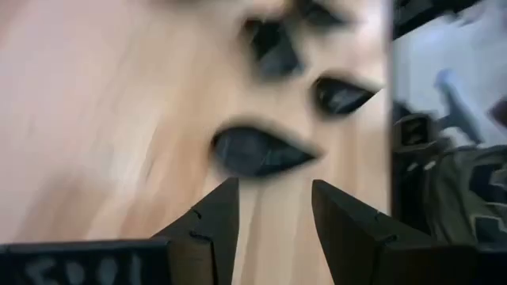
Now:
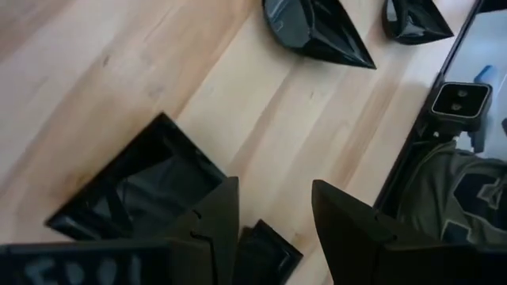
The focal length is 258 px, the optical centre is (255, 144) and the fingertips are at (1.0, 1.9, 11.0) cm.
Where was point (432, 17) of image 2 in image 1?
[354, 88]
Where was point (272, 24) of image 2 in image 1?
[228, 166]
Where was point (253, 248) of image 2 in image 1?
out of view
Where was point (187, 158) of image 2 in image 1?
out of view
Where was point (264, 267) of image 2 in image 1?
out of view
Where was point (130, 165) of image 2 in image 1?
out of view
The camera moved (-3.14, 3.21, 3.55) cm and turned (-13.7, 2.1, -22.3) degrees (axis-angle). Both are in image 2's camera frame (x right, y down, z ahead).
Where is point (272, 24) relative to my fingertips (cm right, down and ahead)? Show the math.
Same point in image 1: (228, 166)
Lens distortion: small
Without the rotation = (228, 166) rotated by (13.7, -2.1, 22.3) degrees = (224, 91)
Disparity in y = 91 - 24 = 67 px
Pixels from centre = 91 - 144 = -53 px
Depth = (focal length * move down - pixels from centre * move ahead) / disparity = (258 * 3.21 - (-53) * 3.55) / 67 = (828.18 - (-188.15)) / 67 = 1016.33 / 67 = 15.2 cm
Right of the camera = (x - centre x) * depth / focal length = (272 - 255) * 15.2 / 258 = 1.0 cm
Down from the camera = (y - centre y) * depth / focal length = (24 - 144) * 15.2 / 258 = -7.1 cm
From the fingertips = (right, down, depth) - fingertips = (1.0, -7.1, 15.2) - (1.0, 1.9, 11.0) = (0.0, -9.0, 4.2) cm
Between the fingers? no
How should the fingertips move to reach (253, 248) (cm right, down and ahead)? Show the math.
Same point in image 1: out of view, so can't triangulate
Depth by eye: about 17.3 cm
Right of the camera = (x - centre x) * depth / focal length = (253 - 255) * 17.3 / 258 = -0.1 cm
Down from the camera = (y - centre y) * depth / focal length = (248 - 144) * 17.3 / 258 = 7.0 cm
From the fingertips = (right, down, depth) - fingertips = (-0.1, 7.0, 17.3) - (1.0, 1.9, 11.0) = (-1.1, 5.1, 6.3) cm
Between the fingers? no
